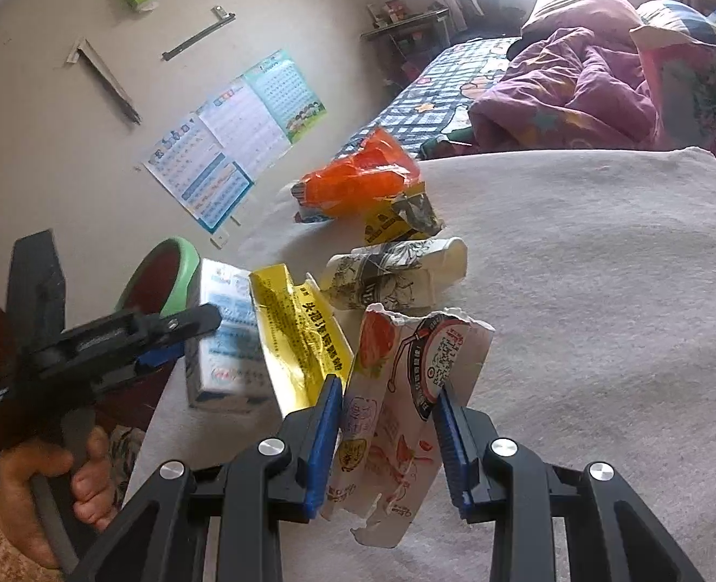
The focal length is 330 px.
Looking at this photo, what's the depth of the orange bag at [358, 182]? Close to 28.9 cm.
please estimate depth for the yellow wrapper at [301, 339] The depth is 18.6 cm.
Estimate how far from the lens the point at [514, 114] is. 63.7 cm, roughly.
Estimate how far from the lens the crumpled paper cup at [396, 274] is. 21.0 cm from the camera.
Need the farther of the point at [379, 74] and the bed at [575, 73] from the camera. The point at [379, 74] is more distant.
